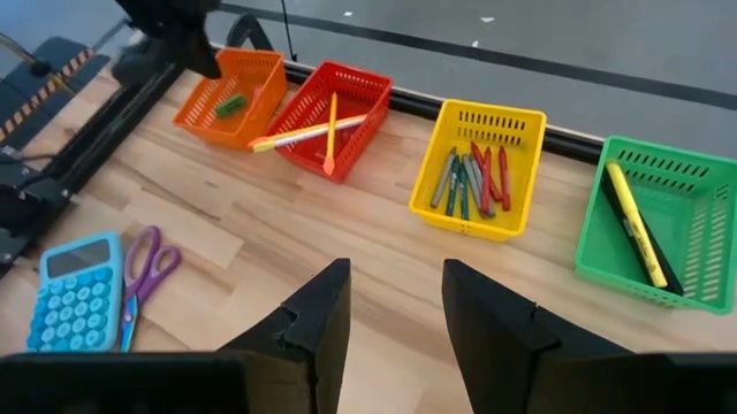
> Hit the yellow pen at (633, 224) from its left side, as seen in the image: would it move toward the picture's middle?
No
> Because of the yellow pen at (633, 224), which side of the frame is the risky lane, left or right?
Right
